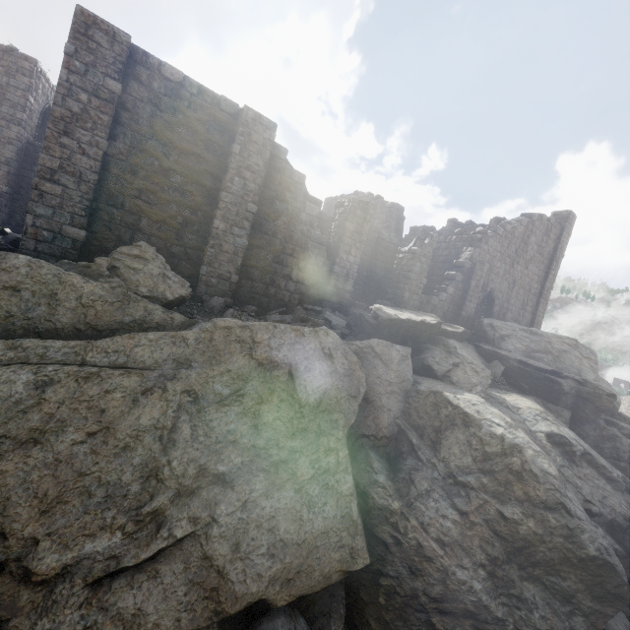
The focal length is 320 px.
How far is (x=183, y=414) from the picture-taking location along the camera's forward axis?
680cm

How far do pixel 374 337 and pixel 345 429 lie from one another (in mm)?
4446

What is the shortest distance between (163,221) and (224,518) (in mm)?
8826

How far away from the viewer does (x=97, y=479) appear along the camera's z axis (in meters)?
5.98

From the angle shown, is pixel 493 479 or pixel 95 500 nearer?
pixel 95 500

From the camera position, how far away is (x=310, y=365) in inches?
331

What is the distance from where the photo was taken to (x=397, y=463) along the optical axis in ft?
29.9

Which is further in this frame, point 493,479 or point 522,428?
point 522,428

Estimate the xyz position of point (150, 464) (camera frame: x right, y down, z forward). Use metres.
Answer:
(-3.32, 3.01, 6.35)

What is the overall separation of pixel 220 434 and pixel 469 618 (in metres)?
6.96

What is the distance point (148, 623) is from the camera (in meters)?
5.54

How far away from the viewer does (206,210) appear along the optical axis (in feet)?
36.1

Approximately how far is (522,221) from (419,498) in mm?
20783

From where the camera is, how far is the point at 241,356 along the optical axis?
25.6 feet

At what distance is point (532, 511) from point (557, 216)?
25320 millimetres

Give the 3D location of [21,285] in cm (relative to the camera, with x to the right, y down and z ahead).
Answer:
(-665, -66, 713)

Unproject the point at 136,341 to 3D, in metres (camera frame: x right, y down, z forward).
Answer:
(-4.06, 0.59, 7.15)

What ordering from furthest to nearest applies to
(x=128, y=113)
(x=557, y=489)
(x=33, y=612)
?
(x=128, y=113)
(x=557, y=489)
(x=33, y=612)

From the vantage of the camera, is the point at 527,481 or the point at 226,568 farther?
the point at 527,481

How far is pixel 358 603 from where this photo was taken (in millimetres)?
7930

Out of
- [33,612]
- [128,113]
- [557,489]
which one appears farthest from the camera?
[128,113]

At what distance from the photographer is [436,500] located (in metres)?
7.89

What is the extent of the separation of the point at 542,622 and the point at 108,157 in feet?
52.7
